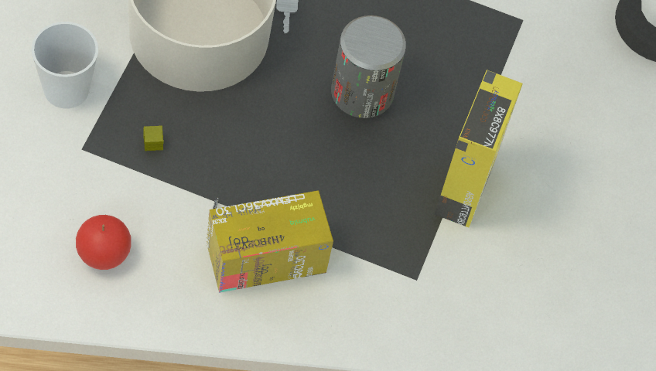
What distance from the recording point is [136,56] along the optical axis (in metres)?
2.155

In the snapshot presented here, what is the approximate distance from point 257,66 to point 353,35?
149mm

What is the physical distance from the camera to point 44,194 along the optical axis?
80.93 inches

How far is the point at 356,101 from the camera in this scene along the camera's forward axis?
2.115 meters

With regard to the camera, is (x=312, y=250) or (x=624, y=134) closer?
(x=312, y=250)

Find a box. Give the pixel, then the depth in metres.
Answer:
(268,241), 1.968 metres

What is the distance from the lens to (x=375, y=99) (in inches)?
83.04

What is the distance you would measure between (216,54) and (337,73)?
14.0 cm

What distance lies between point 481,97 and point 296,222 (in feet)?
0.785

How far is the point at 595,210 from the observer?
83.41 inches

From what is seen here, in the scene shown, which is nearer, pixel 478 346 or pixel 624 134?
pixel 478 346

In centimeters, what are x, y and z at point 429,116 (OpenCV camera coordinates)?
(11.9, -8.1, 215.8)

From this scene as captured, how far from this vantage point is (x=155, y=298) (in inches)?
78.98

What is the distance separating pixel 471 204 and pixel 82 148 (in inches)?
17.45

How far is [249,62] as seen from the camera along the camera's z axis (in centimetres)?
213.3

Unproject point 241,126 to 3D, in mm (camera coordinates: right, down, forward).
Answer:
(-99, -68, 2125)

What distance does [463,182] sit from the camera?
79.29 inches

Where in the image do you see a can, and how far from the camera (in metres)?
[367, 66], 2.054 metres
